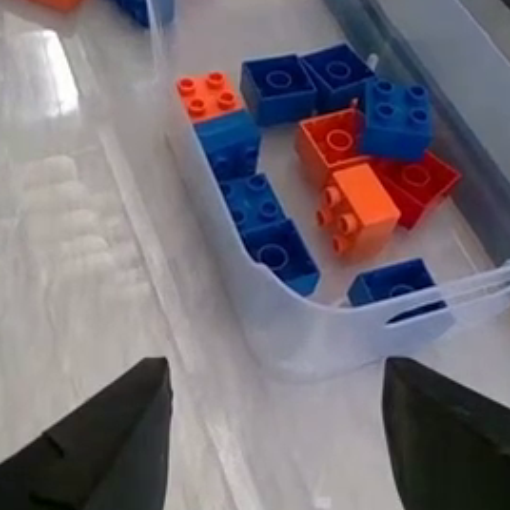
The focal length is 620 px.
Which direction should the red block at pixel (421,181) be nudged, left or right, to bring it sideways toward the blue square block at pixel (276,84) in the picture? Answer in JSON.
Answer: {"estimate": "left"}
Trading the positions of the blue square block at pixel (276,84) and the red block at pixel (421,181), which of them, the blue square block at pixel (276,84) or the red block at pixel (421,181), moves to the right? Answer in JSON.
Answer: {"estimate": "the blue square block"}
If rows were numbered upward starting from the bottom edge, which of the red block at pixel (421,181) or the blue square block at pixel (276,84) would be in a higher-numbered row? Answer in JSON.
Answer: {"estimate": "the blue square block"}
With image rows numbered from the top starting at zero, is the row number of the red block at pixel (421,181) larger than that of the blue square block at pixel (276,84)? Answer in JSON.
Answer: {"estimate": "yes"}
